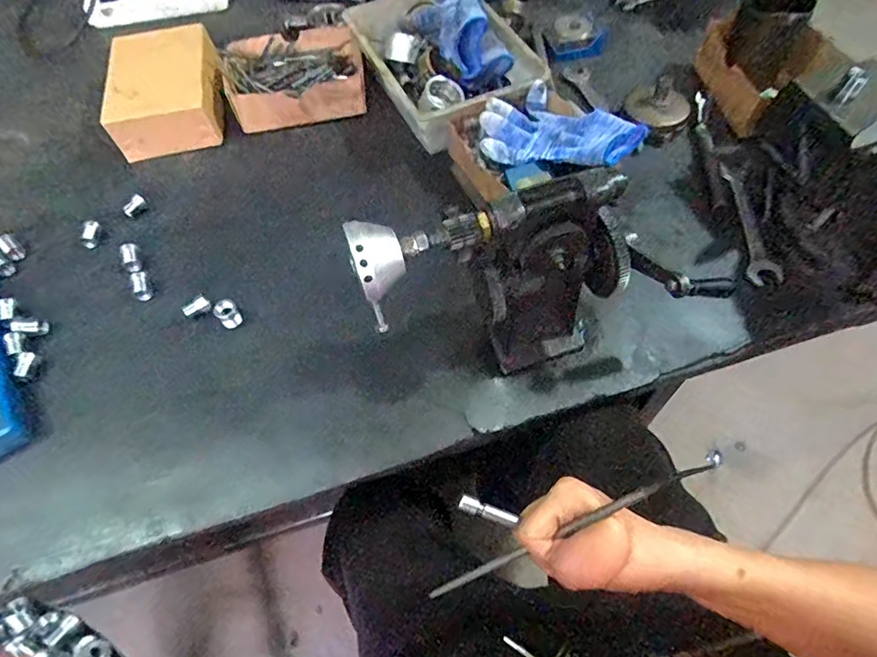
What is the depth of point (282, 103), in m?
0.645
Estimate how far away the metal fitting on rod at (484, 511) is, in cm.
34.9
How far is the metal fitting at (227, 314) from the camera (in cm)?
49.4
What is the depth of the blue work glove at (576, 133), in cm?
56.7
